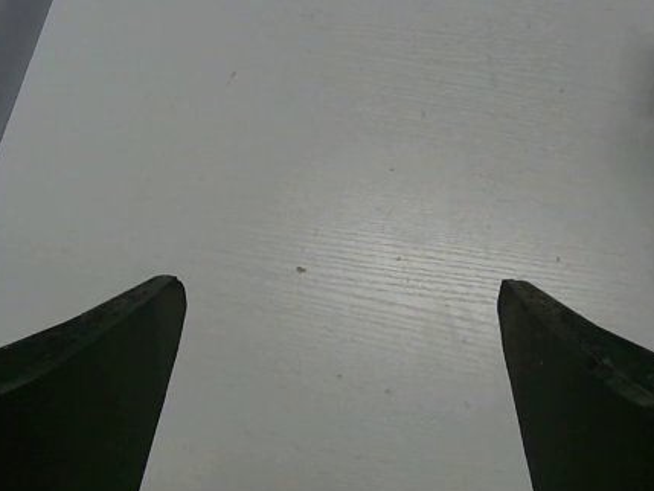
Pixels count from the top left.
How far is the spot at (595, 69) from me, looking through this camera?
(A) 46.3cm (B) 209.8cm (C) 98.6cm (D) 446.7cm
(A) 46.3cm
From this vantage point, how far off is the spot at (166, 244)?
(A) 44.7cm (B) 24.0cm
(A) 44.7cm
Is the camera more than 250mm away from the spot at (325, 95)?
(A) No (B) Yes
(B) Yes
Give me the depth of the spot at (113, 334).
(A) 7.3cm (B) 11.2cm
(B) 11.2cm
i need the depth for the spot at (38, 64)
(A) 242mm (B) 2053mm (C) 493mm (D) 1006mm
(C) 493mm
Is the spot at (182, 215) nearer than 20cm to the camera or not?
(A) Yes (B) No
(B) No
